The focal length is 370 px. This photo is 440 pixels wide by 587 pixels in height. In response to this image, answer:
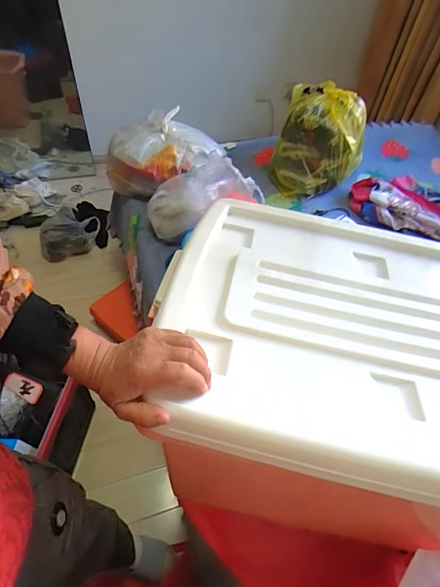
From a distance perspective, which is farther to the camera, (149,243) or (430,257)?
(149,243)

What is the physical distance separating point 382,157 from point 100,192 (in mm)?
1441

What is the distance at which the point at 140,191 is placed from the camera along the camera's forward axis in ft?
4.099

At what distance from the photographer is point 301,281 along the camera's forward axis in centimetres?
55.6

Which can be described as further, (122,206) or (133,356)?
(122,206)

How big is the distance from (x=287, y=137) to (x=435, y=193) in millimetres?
636

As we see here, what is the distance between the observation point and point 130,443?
1.293 m

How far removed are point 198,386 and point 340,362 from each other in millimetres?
201

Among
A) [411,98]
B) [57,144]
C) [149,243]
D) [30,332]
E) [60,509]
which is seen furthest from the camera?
[57,144]

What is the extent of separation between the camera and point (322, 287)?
554mm

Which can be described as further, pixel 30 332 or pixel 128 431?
pixel 128 431

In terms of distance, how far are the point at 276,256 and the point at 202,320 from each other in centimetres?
18.4

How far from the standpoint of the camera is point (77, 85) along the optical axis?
7.812 feet

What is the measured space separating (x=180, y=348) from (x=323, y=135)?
110.6cm

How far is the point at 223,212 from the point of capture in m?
0.654

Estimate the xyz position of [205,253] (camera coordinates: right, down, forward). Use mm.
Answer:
(-22, -62, 572)

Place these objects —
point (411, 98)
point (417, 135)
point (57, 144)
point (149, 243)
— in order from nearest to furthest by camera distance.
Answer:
point (149, 243) → point (417, 135) → point (411, 98) → point (57, 144)

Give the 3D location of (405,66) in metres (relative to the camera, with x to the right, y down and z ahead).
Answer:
(1.055, -1.287, 2.111)

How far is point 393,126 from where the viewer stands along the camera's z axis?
183.7 cm

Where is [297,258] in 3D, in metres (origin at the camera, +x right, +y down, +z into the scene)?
(0.127, -0.057, 0.607)

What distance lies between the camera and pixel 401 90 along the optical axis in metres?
2.162

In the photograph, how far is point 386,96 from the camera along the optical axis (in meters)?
2.232

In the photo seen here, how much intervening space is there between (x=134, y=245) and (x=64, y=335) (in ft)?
2.987
